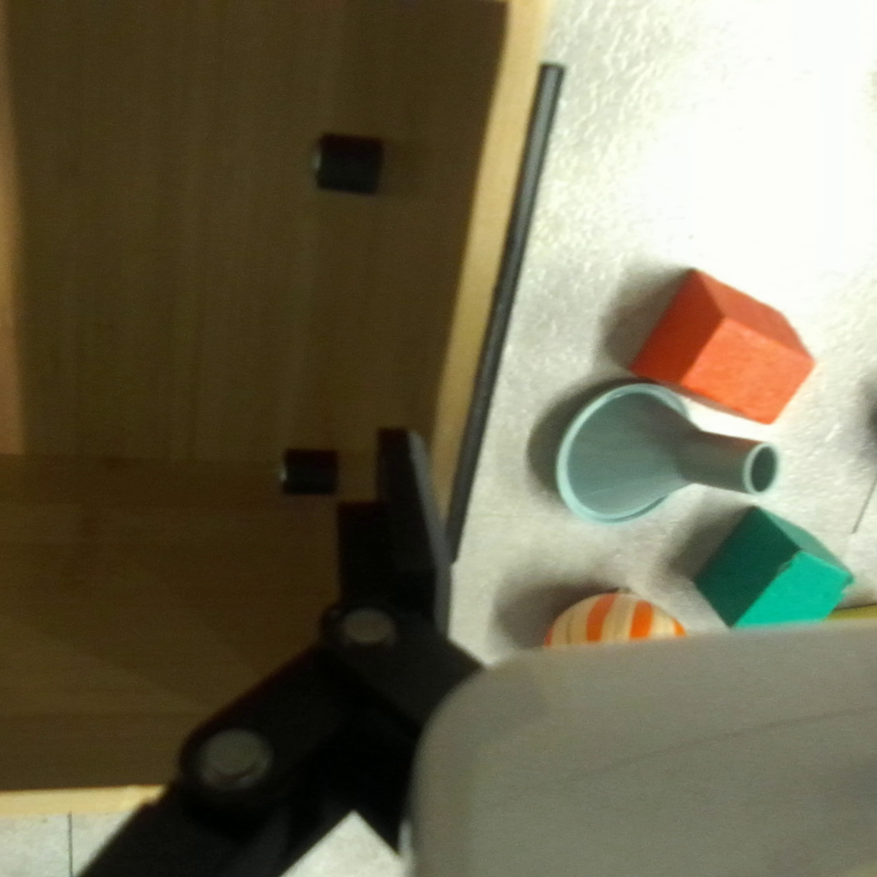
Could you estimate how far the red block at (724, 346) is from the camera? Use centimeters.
It's 27.0 centimeters away.

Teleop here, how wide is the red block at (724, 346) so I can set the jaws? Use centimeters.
Best guess: 4.8 centimeters.

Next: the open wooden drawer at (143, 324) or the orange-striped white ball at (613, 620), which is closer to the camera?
The open wooden drawer, it seems.

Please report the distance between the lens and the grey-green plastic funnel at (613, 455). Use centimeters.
About 30.7 centimeters.

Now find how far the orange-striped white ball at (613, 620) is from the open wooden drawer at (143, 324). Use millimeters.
About 192 millimeters.

